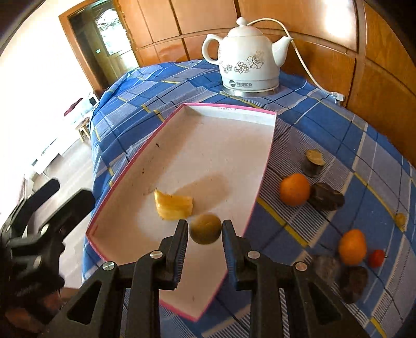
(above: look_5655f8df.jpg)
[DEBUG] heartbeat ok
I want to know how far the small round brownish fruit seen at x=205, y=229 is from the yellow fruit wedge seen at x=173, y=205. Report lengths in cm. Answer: It comes to 7.3 cm.
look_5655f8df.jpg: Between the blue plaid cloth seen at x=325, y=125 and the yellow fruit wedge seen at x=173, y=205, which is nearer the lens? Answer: The yellow fruit wedge sits closer.
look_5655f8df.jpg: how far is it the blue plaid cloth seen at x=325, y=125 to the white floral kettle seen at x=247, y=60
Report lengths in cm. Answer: Close to 20.5 cm.
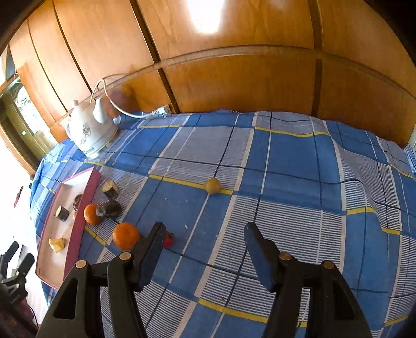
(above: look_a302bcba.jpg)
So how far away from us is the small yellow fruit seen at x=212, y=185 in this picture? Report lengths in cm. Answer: 23.1 cm or so.
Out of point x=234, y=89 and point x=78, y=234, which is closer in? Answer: Point x=78, y=234 is closer.
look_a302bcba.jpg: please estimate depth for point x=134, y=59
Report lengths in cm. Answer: 32.5 cm.
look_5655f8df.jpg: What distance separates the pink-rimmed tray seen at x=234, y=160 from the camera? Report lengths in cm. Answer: 22.5 cm, roughly.
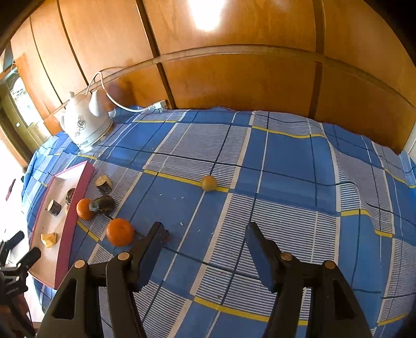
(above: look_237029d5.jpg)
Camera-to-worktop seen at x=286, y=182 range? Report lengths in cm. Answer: 22.3 cm from the camera.
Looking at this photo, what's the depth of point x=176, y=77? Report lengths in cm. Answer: Estimated at 35.8 cm.
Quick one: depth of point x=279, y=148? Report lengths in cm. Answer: Approximately 26.4 cm.
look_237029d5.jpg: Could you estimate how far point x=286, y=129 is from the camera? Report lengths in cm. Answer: Approximately 29.0 cm.
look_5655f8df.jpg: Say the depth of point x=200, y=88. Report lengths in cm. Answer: Depth: 38.6 cm.
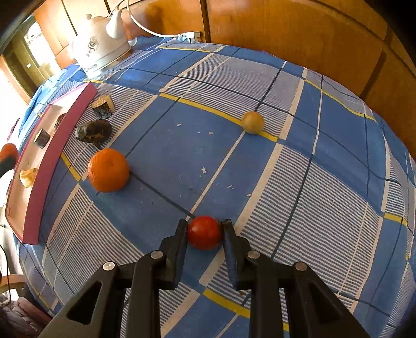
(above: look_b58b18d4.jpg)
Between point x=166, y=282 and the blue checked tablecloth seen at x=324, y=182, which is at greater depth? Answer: Probably the blue checked tablecloth seen at x=324, y=182.
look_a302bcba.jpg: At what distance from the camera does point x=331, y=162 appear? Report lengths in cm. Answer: Depth: 20.2 cm.
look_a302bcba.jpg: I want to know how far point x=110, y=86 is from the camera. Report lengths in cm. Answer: It's roughly 43.0 cm from the lens.
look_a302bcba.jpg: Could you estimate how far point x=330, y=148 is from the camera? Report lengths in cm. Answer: It's 21.2 cm away.
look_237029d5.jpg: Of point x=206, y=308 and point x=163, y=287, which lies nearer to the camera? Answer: The closer one is point x=206, y=308.
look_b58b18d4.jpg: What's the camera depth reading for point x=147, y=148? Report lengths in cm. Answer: 16.1 cm or so.
